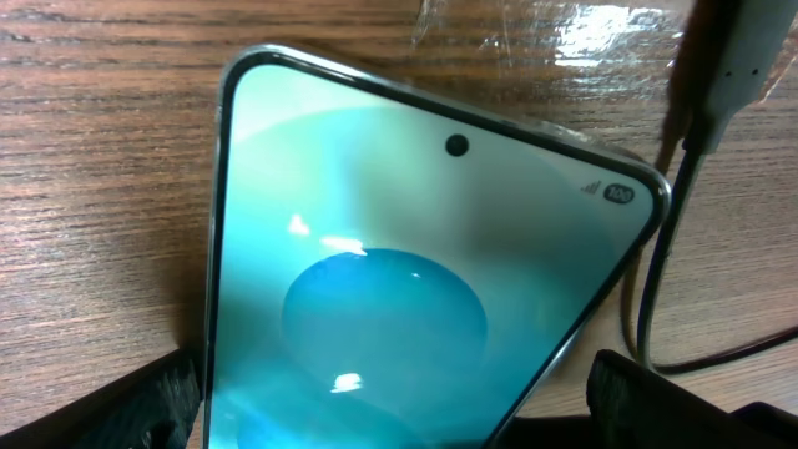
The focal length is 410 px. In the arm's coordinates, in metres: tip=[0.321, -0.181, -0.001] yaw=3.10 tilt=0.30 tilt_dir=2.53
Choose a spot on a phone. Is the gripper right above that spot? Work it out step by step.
Phone: pixel (430, 230)
Going straight down, the gripper lands at: (390, 351)
Error right in the image ≈ 0.010 m
Error up in the image ≈ 0.034 m
Image right, in the arm's axes = (cos(yaw), sin(yaw)) = (cos(3.10), sin(3.10)) = (-0.999, 0.042)
Image up, in the arm's axes = (-sin(yaw), cos(yaw)) = (-0.042, -0.999)
Move = error right × image right + error up × image up = 0.010 × (-0.999, 0.042) + 0.034 × (-0.042, -0.999) = (-0.011, -0.034) m
Target = tip + move = (0.321, -0.181) + (-0.011, -0.034) = (0.310, -0.215) m
Length of the move = √((-0.011)² + (-0.034)²) = 0.036 m
Lined up (within 0.02 m)? 0.036 ≥ 0.02, so no
